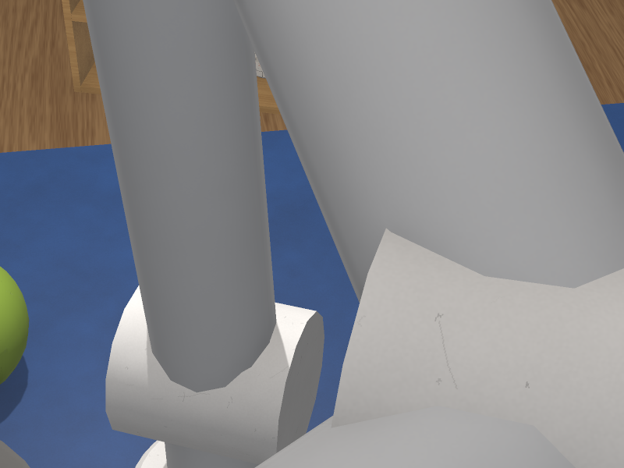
Give me the range from the camera to the point at (263,410). Round it. Write numbers in words. Answer: Fifty-one centimetres.
How far back from the lens is the point at (194,359)? Round it. Write numbers in words. Answer: Fifty centimetres.
Say the depth of the point at (568,409). Round it. Write numbers in words. Answer: Nineteen centimetres.
